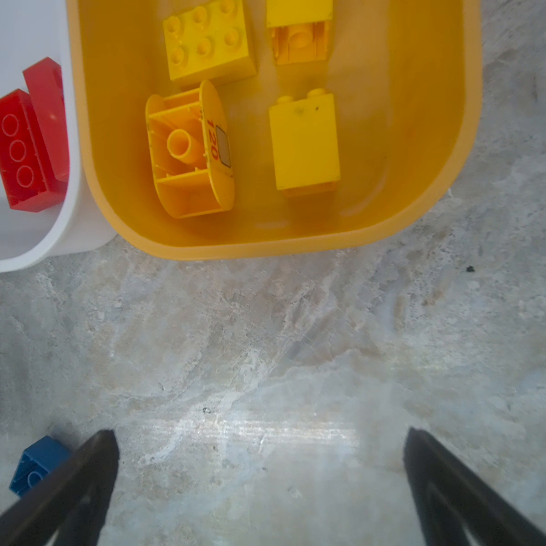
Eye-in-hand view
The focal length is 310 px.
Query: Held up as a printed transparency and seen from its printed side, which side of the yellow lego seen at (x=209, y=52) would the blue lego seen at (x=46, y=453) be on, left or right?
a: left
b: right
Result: a
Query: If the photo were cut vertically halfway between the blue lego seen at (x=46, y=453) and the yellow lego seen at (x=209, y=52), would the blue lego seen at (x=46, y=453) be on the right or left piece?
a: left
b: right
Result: a
